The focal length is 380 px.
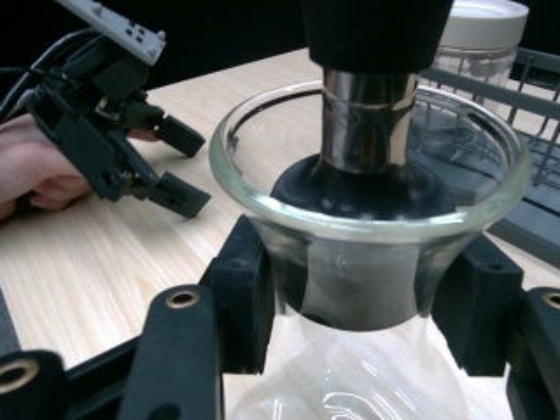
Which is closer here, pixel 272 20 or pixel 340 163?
pixel 340 163

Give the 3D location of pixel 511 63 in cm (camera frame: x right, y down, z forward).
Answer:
(16.4, -10.4, 25.3)

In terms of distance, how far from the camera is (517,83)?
490 millimetres

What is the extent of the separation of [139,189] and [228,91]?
27.7 cm

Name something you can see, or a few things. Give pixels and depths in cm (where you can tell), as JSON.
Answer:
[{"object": "clear glass flask", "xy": [357, 289]}, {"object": "black stopper", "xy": [375, 34], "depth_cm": 5.3}]

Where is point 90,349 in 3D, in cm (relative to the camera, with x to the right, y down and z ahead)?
(-10.3, 7.6, 21.9)

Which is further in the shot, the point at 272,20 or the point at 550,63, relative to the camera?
the point at 272,20

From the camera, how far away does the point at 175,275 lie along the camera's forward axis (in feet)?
0.84

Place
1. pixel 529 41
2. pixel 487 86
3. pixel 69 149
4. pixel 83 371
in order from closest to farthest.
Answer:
pixel 83 371 → pixel 487 86 → pixel 69 149 → pixel 529 41

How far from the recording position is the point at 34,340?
22.5 cm

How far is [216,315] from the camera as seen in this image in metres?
0.07

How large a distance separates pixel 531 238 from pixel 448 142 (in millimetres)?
209

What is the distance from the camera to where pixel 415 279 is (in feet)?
0.22

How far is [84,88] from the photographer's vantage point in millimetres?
265

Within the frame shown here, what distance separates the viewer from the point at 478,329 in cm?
7.1

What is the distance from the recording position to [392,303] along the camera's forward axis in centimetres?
7.2

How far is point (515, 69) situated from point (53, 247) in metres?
2.11

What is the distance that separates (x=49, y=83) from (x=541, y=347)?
291 mm
